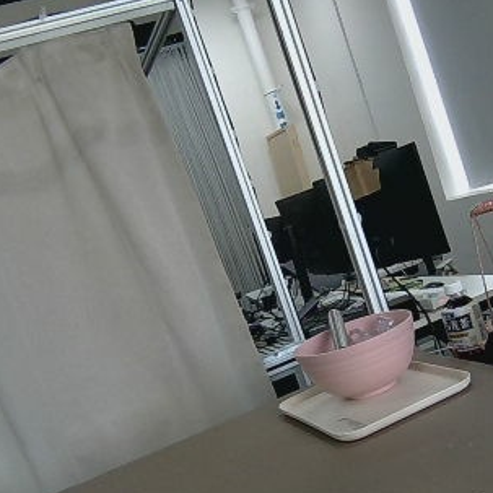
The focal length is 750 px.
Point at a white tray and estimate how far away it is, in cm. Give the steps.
Pixel: (345, 420)
Endpoints: (303, 421), (469, 379)
Span in the image = sqrt((469 - 303)^2 + (421 - 379)^2) = 171 px
Actual span: about 26.2 cm
Depth = focal length * actual span / span in the image = 750 * 26.2 / 171 = 114.9 cm
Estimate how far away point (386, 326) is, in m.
1.250
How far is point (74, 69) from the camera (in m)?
1.799
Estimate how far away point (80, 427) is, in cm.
181.9
